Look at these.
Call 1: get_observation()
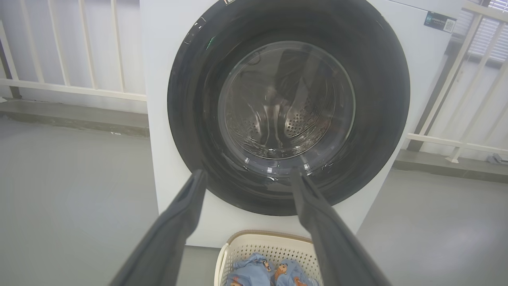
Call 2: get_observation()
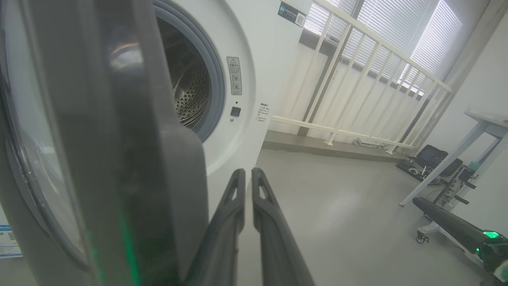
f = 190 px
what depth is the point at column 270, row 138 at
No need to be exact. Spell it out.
sixty-two inches
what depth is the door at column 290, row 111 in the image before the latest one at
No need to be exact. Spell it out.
eighteen inches
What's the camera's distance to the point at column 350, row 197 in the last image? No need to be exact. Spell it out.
fifty inches
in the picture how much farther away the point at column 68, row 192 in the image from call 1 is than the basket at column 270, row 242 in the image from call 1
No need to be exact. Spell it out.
eight inches
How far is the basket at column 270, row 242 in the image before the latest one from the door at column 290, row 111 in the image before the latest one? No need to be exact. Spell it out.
fifteen inches
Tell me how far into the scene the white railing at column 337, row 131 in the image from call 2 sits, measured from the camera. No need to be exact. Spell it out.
seventy-three inches
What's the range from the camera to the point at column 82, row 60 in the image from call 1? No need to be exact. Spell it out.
forty-seven inches
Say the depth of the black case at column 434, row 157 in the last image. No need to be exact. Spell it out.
eighty-three inches
